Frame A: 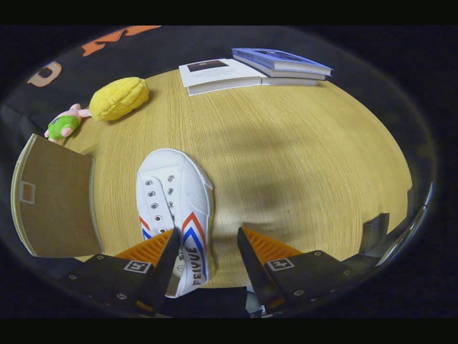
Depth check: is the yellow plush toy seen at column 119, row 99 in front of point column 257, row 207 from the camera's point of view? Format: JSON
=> {"result": false}
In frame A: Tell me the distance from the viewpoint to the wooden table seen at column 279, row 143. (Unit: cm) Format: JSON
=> {"result_cm": 21.8}
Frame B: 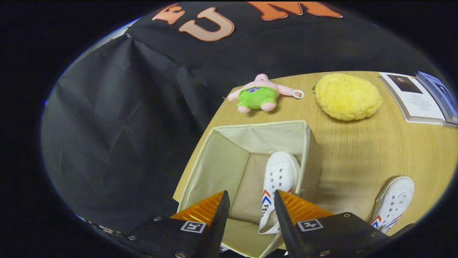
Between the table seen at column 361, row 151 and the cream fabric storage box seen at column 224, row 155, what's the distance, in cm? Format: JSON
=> {"result_cm": 31.4}
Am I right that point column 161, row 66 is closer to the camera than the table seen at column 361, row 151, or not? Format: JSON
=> {"result": false}
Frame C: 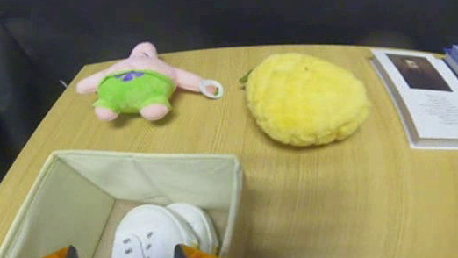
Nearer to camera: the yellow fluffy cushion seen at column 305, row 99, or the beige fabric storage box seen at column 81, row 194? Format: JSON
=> {"result": "beige fabric storage box"}
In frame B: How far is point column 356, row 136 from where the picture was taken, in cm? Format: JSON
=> {"result_cm": 23.7}
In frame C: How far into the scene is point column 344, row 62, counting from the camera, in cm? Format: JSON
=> {"result_cm": 53.4}
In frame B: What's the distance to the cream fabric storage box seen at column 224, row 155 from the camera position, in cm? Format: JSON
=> {"result_cm": 32.2}
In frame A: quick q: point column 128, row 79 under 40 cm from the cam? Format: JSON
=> {"result": true}
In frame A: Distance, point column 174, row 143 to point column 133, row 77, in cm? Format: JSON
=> {"result_cm": 19.9}
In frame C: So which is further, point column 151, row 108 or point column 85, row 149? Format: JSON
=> {"result": "point column 85, row 149"}
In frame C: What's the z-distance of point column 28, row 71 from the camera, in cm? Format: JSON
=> {"result_cm": 88.1}
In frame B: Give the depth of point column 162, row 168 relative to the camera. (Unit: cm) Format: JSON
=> {"result_cm": 95.2}
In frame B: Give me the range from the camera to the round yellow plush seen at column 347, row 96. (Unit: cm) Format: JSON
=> {"result_cm": 21.9}
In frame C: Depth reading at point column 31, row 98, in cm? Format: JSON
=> {"result_cm": 94.0}
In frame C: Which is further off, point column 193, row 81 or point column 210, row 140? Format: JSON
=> {"result": "point column 193, row 81"}
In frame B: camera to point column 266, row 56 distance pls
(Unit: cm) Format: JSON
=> {"result_cm": 62.8}
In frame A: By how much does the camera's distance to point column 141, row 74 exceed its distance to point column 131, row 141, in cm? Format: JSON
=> {"result_cm": 12.4}
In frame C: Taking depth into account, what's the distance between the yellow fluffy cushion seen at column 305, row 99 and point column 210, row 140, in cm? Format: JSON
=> {"result_cm": 17.4}
